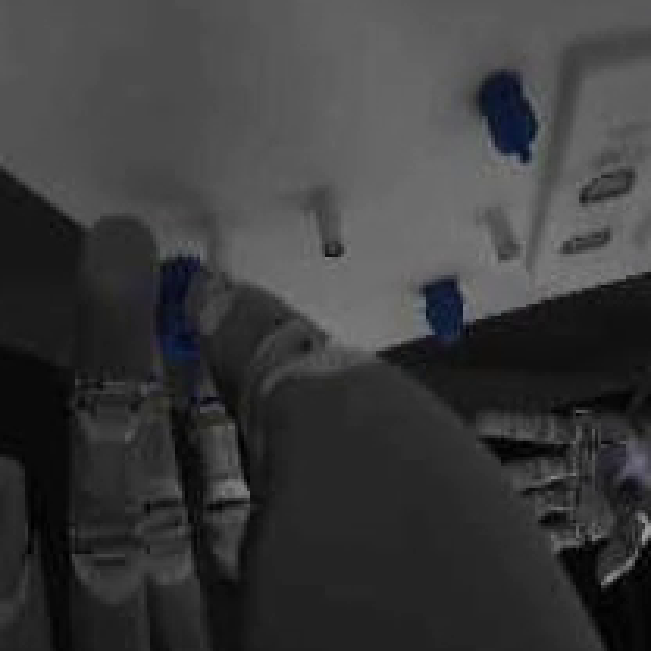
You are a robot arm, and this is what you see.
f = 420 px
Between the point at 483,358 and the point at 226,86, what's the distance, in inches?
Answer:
12.0 inches
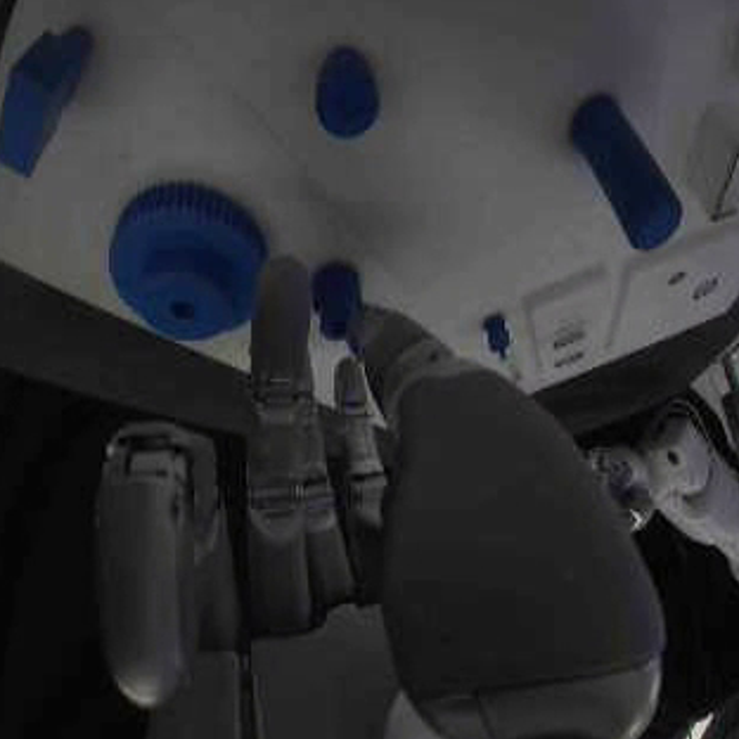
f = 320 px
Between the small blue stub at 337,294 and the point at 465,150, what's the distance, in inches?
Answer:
2.6 inches
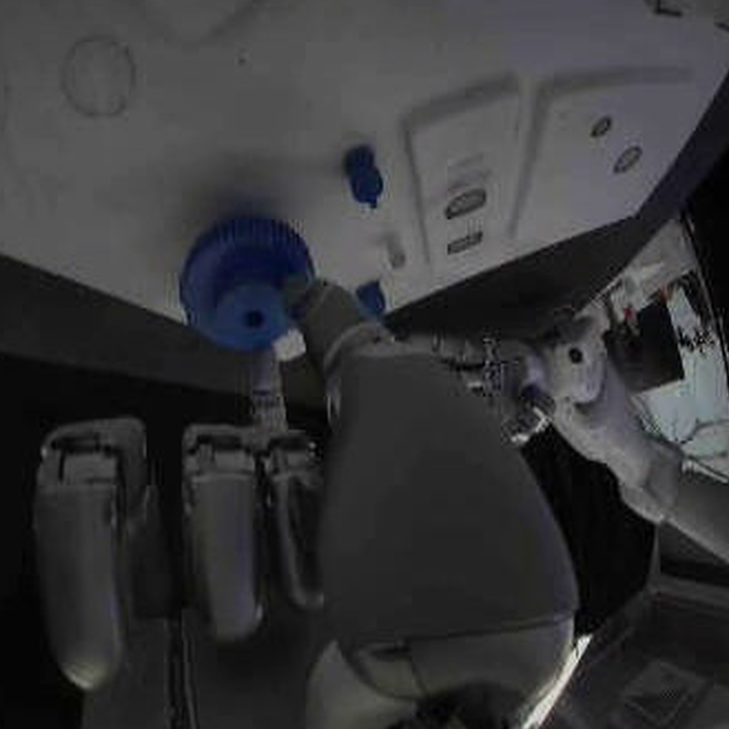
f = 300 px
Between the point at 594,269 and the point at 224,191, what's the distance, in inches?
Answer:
17.7 inches
